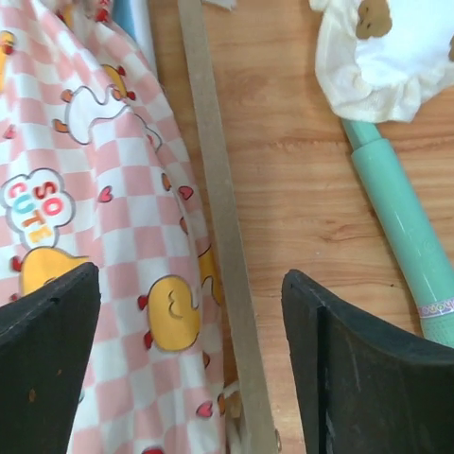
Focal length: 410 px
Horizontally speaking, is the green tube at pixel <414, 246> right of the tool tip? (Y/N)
Y
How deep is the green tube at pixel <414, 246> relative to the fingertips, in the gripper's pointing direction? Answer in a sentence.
Along the tool axis, the green tube at pixel <414, 246> sits beyond the tool tip by 10.2 cm.
